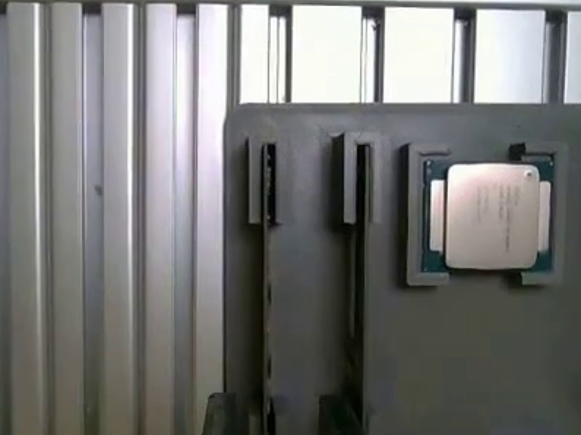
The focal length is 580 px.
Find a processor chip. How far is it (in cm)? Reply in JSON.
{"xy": [490, 214], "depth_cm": 22.9}
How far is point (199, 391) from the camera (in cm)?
25.3
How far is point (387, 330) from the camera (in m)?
0.246
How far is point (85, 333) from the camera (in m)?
0.253
